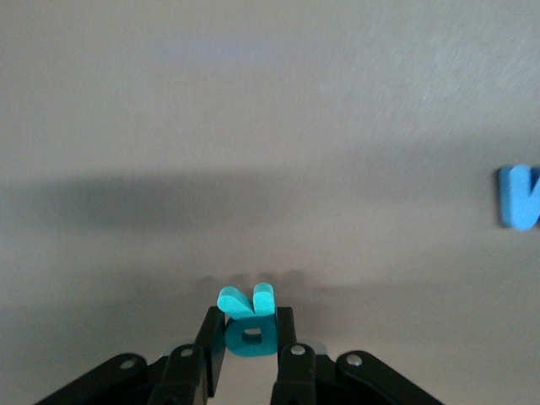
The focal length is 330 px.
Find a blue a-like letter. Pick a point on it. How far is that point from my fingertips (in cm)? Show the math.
Where the fingertips would meet: pixel (250, 322), depth ≈ 16.4 cm
Blue a-like letter: pixel (518, 180), depth ≈ 15.4 cm
Ahead = object depth - fingertip depth = 15.4 - 16.4 = -1.0 cm
Right of the fingertips ≈ 12.8 cm
Down from the fingertips ≈ -7.1 cm
Distance = sqrt(ahead^2 + right^2 + down^2) = sqrt((-1.0)^2 + 12.8^2 + (-7.1)^2) = 14.7 cm
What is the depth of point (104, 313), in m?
0.191
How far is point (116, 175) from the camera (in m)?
0.175
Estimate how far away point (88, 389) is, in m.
0.096
